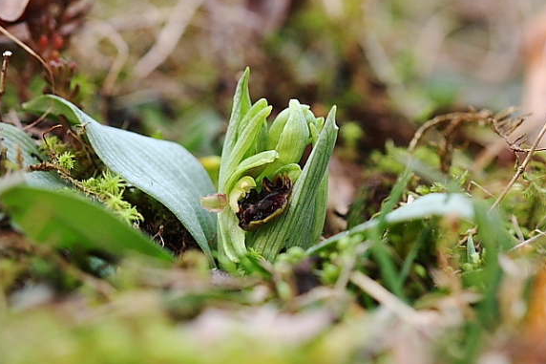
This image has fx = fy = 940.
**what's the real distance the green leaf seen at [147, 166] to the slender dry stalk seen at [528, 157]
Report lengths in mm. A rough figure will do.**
I get 97 mm.

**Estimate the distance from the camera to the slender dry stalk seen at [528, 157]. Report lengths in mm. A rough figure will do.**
That's 238 mm.

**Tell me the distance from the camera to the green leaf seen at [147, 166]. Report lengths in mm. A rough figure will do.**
Its depth is about 241 mm.

